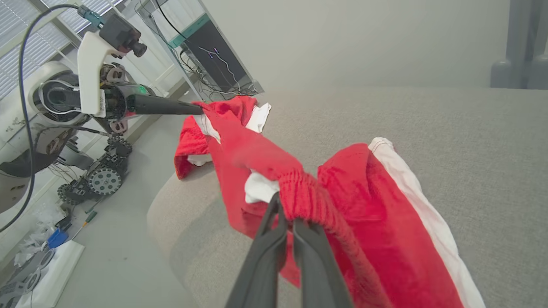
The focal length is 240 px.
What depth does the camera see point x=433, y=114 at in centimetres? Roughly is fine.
35cm

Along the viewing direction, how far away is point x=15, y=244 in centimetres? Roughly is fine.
184cm

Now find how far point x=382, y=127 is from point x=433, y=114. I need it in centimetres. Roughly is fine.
8cm

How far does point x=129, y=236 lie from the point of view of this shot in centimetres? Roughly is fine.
134cm

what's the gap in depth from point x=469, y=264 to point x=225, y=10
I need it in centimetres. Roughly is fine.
74cm

